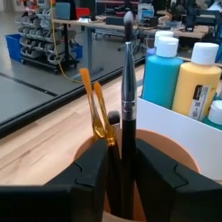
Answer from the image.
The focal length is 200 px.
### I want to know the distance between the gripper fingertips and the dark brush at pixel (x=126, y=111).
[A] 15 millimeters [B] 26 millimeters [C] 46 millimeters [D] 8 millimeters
[B]

